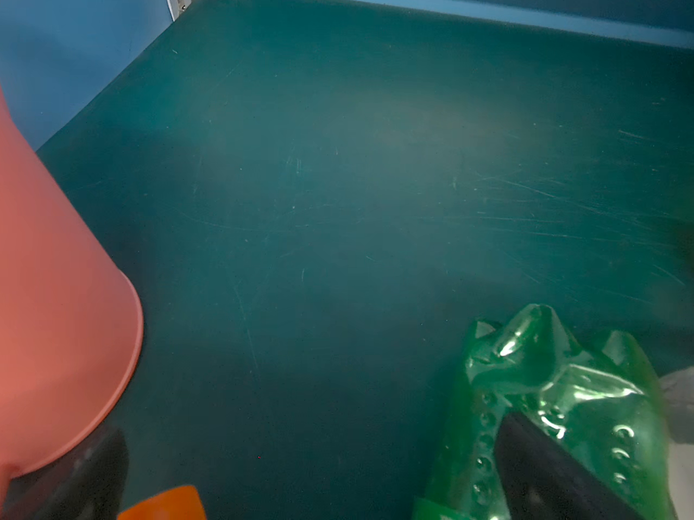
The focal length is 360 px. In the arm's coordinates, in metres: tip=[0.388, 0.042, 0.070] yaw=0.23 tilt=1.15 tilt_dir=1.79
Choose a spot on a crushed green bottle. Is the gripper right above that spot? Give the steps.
Crushed green bottle: pixel (586, 390)
Spot straight below the gripper: (300, 479)
Gap right in the image ~ 0.086 m
Gap up in the image ~ 0.015 m
Image right, in the arm's axes = (cos(yaw), sin(yaw)) = (cos(0.23), sin(0.23)) = (0.974, 0.228)
Image up, in the arm's axes = (-sin(yaw), cos(yaw)) = (-0.228, 0.974)
Move = gap right * image right + gap up * image up = 0.086 * (0.974, 0.228) + 0.015 * (-0.228, 0.974) = (0.080, 0.034) m
Goal = tip + move = (0.388, 0.042) + (0.080, 0.034) = (0.468, 0.076) m
Length of the move = sqrt(0.080**2 + 0.034**2) = 0.087 m
Lined up (within 0.02 m)? 0.087 >= 0.02, so no
